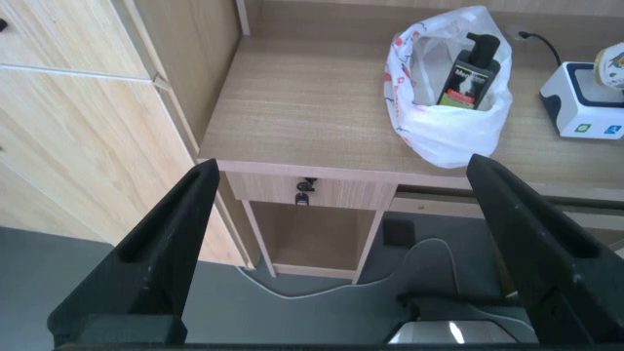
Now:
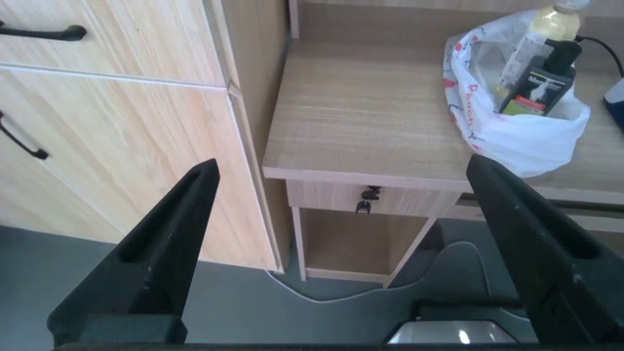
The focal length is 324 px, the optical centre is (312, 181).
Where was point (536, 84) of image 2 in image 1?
[463, 77]
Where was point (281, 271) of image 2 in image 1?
[251, 267]
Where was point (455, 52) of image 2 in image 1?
[395, 46]
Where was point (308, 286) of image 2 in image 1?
[278, 282]
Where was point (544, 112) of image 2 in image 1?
[474, 105]
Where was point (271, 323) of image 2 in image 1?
[239, 318]
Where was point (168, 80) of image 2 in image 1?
[95, 73]
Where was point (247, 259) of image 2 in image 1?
[214, 255]
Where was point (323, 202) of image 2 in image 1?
[266, 194]
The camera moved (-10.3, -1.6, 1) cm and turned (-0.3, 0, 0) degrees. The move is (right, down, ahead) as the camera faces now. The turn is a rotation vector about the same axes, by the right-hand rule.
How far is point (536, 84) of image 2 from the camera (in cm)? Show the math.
Same point in image 1: (463, 77)
Lens distortion: small
Corrected for the turn = (463, 77) rotated by (0.3, 0, 0) degrees = (463, 75)
Disparity in x = 463 − 536 = -73 px
Pixels from centre = 463 − 312 = 151 px
Depth = (focal length × move right − pixels from centre × move ahead) ÷ disparity = (324 × (-10.3) − 151 × 1) ÷ (-73) = (-3337.2 − 151) ÷ (-73) = -3488.2 ÷ (-73) = 47.8 cm
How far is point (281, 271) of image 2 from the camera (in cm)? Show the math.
Same point in image 1: (251, 267)
Lens distortion: small
Corrected for the turn = (251, 267) rotated by (0.3, 0, 0) degrees = (251, 265)
Disparity in x = 251 − 281 = -30 px
Pixels from centre = 251 − 312 = -61 px
Depth = (focal length × move right − pixels from centre × move ahead) ÷ disparity = (324 × (-10.3) − (-61) × 1) ÷ (-30) = (-3337.2 − (-61)) ÷ (-30) = -3276.2 ÷ (-30) = 109.2 cm
